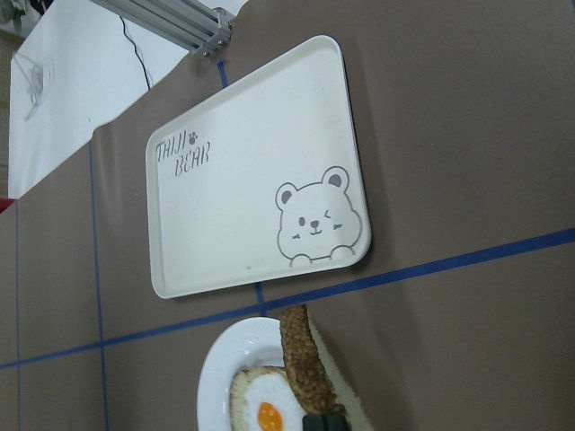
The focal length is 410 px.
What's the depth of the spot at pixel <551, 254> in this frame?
~13 inches
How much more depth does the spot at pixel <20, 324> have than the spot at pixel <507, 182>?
~25 inches
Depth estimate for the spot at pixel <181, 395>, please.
~23 inches
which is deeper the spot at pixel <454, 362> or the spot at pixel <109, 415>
The spot at pixel <109, 415>
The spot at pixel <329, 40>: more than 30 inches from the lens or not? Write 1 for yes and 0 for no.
0
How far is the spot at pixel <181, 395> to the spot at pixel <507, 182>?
~20 inches
